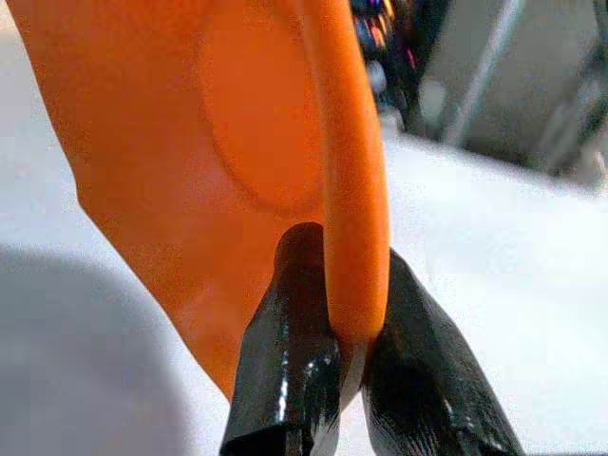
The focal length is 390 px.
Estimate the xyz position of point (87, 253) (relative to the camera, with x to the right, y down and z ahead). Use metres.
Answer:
(-0.132, 0.018, 0.235)

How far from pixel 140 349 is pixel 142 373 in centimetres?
1.4

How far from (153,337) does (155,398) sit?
33 millimetres

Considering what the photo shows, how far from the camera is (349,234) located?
5.8 cm

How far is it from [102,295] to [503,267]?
31.7cm

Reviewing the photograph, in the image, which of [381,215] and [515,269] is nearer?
[381,215]

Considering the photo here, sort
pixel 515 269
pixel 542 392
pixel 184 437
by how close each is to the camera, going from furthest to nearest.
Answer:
pixel 515 269, pixel 542 392, pixel 184 437

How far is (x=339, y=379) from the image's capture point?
0.203ft

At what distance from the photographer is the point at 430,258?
1.073 ft

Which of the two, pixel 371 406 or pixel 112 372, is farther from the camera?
pixel 112 372

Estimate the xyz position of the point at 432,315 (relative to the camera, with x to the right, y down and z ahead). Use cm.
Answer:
(2.1, 1.5, 6.2)

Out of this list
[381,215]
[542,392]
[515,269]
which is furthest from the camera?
[515,269]

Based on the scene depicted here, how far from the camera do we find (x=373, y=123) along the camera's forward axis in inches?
2.32

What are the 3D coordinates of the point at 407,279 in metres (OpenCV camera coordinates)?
(0.018, 0.010, 0.068)

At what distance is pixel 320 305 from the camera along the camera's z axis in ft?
0.207

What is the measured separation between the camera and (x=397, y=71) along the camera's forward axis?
3.232ft

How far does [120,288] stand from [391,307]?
19.0 cm

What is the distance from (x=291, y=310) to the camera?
61 mm

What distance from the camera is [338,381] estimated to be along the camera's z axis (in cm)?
6.0

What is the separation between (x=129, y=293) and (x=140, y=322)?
0.024 m

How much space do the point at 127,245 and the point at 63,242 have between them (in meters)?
0.075

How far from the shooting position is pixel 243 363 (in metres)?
0.058

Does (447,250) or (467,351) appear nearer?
(467,351)
